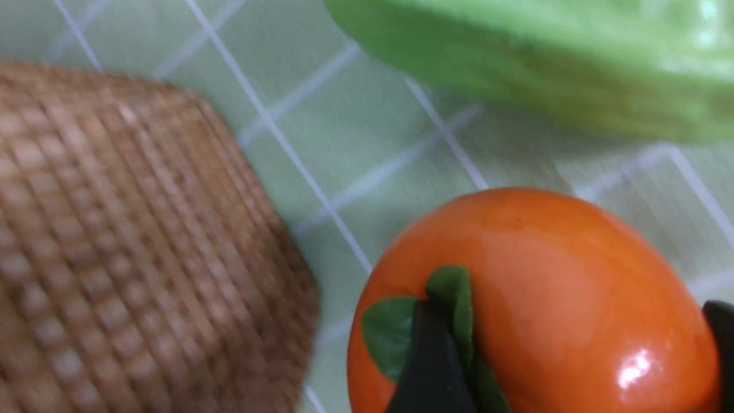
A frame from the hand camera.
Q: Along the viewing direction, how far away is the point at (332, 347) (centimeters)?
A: roughly 17.6 centimeters
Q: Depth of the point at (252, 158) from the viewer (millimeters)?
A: roughly 179 millimeters
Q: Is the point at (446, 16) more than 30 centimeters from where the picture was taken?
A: no
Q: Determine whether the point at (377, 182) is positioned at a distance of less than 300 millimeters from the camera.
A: yes
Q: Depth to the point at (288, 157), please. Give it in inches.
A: roughly 6.9 inches
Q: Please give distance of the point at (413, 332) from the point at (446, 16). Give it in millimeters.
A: roughly 67 millimeters
